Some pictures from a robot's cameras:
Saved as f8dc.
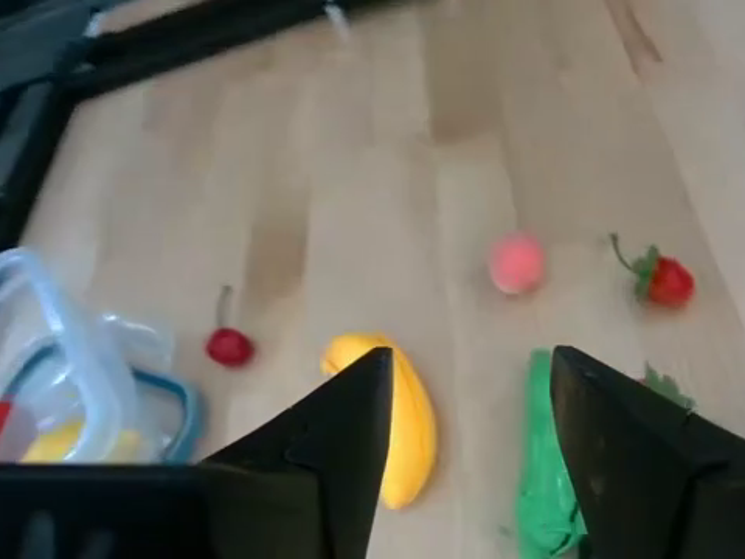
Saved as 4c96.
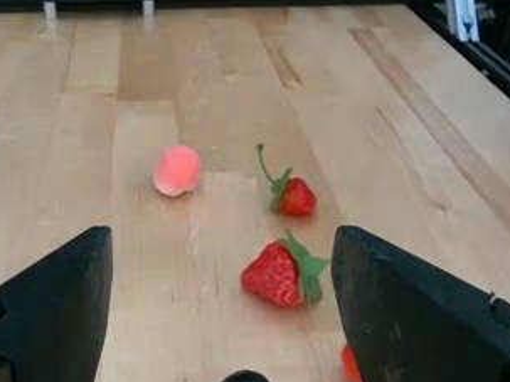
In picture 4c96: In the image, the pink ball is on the left.
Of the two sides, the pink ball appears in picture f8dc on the right.
